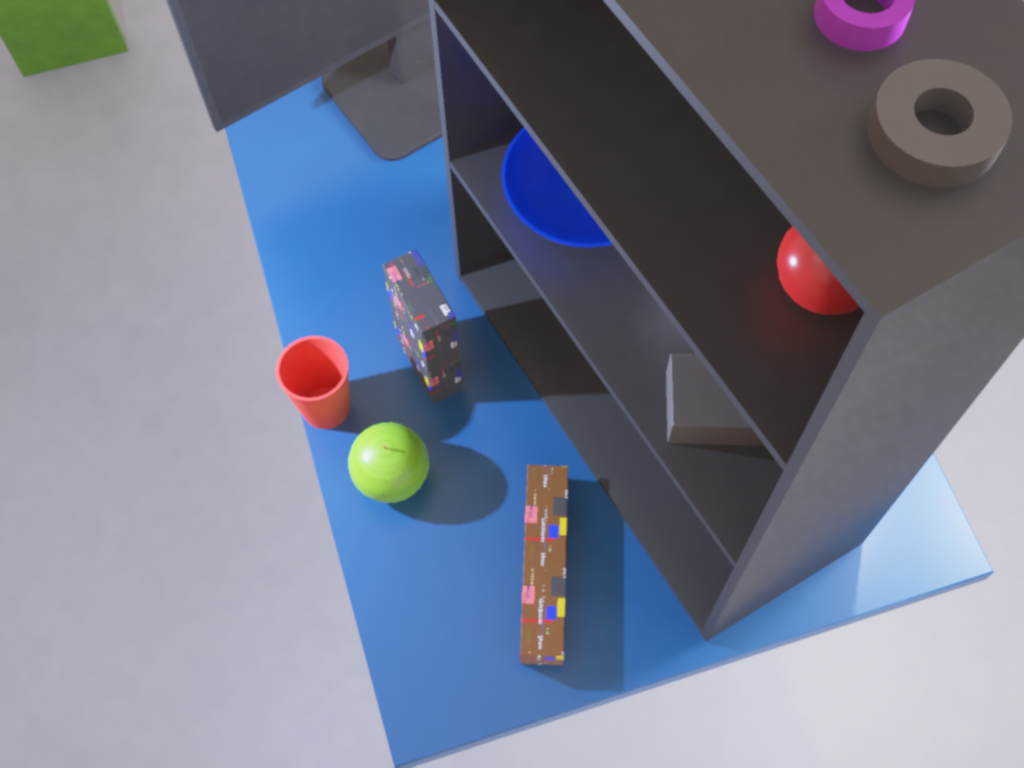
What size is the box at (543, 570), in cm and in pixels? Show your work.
Actual size ≈ 20.5 cm
Opposite edges: (541, 663), (547, 465)
Size in the image = √((547 − 541)² + (663 − 465)²) = 198 px
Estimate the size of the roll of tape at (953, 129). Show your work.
Actual size ≈ 7.1 cm
Opposite edges: (878, 92), (998, 152)
Size in the image = √((998 − 878)² + (152 − 92)²) = 134 px
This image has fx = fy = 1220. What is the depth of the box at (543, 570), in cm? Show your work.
Depth = focal length × actual size / size in the image = 1220 × 20.5 / 198 = 126.3 cm
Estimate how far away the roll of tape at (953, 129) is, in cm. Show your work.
Depth = focal length × actual size / size in the image = 1220 × 7.1 / 134 = 64.6 cm
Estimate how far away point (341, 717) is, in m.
2.110
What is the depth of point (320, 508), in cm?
227.7
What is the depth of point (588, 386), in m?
1.347
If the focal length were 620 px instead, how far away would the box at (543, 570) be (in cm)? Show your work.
Depth = focal length × actual size / size in the image = 620 × 20.5 / 198 = 64.2 cm
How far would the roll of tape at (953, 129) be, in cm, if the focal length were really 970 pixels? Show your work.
Depth = focal length × actual size / size in the image = 970 × 7.1 / 134 = 51.4 cm
